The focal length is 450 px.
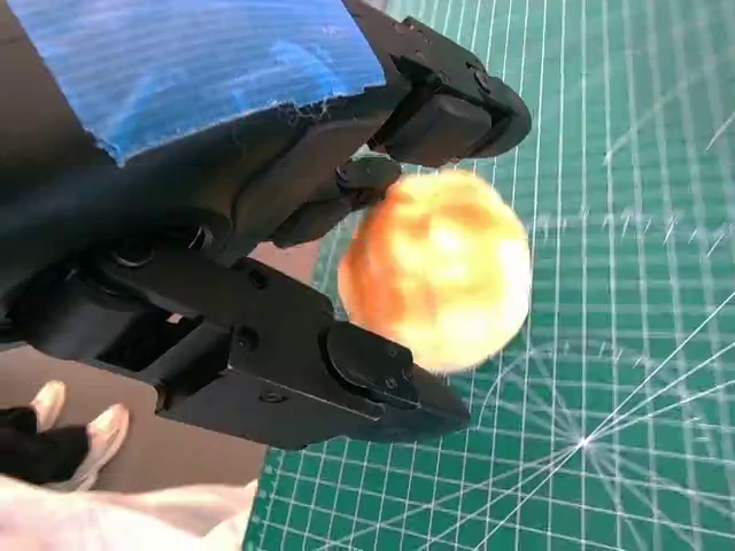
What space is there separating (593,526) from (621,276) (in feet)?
0.287

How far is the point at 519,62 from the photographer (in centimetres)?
24.0

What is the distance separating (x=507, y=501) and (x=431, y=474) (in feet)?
0.092

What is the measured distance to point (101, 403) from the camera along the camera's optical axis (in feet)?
4.721

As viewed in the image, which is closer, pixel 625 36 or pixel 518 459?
pixel 518 459

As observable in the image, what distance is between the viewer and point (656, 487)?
0.137m

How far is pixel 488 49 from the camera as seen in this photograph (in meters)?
0.255

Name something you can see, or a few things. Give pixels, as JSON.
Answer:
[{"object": "small round golden-orange bread roll", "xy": [436, 271]}]

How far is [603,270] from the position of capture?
17.3 cm

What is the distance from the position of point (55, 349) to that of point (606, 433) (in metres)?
0.157

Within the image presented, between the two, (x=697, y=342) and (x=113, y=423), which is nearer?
(x=697, y=342)

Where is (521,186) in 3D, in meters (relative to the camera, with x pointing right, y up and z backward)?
(0.071, 0.042, -0.206)

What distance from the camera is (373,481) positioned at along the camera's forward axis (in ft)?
0.577

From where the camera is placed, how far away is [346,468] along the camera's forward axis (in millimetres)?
183

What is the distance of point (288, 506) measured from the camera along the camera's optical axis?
0.613ft

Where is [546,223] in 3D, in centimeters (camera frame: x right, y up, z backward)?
(7.7, 2.4, -19.2)

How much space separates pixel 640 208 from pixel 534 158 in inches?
2.05

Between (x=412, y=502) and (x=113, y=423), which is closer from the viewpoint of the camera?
(x=412, y=502)
